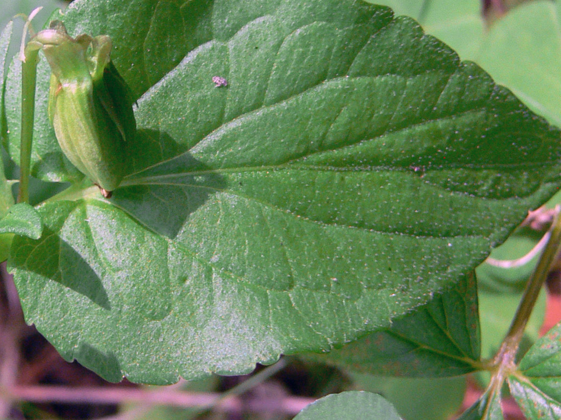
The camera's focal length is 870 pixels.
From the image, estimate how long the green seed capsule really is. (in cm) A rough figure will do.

1 centimetre

